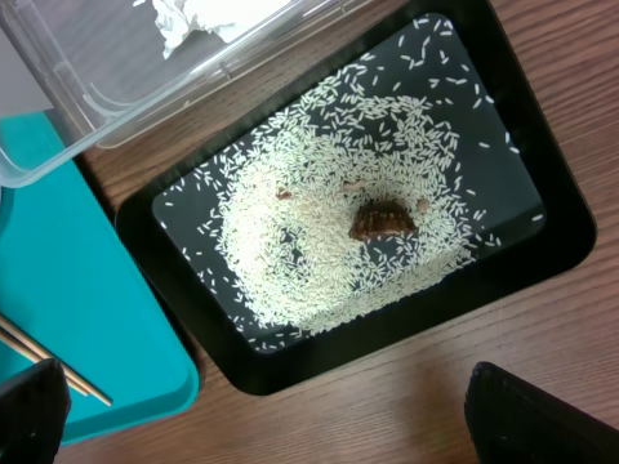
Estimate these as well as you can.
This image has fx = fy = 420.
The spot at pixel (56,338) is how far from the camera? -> 14.8 in.
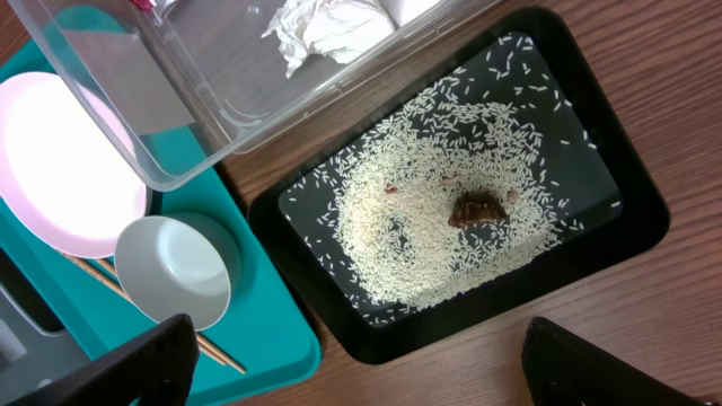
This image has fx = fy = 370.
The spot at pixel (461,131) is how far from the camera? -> 11.2 in.
